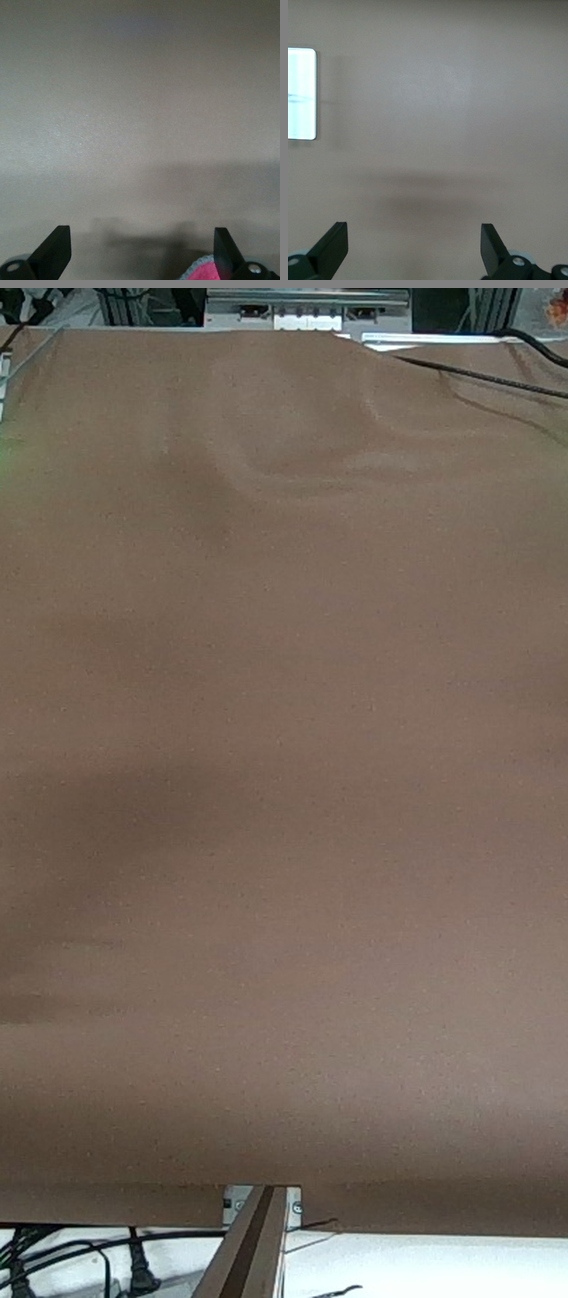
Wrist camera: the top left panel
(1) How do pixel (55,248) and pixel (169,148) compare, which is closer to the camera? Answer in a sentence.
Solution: Between pixel (169,148) and pixel (55,248), the nearer to the camera turns out to be pixel (55,248).
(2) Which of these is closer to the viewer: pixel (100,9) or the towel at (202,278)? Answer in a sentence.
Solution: Of pixel (100,9) and the towel at (202,278), nearest the camera position is the towel at (202,278).
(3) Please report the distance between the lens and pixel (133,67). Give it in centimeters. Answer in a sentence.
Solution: From where the picture was taken, pixel (133,67) is about 18.6 cm away.
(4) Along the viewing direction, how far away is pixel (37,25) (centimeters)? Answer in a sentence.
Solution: Looking through the camera, pixel (37,25) is about 19.8 cm away.
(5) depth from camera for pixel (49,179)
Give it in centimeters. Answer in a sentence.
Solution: From the viewpoint of this photo, pixel (49,179) is 18.7 cm away.
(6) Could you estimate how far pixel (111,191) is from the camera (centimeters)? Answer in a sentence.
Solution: The range from the camera to pixel (111,191) is 18.1 cm.
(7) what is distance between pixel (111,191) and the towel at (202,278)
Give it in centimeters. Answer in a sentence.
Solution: Going straight from pixel (111,191) to the towel at (202,278) covers 8.5 cm.
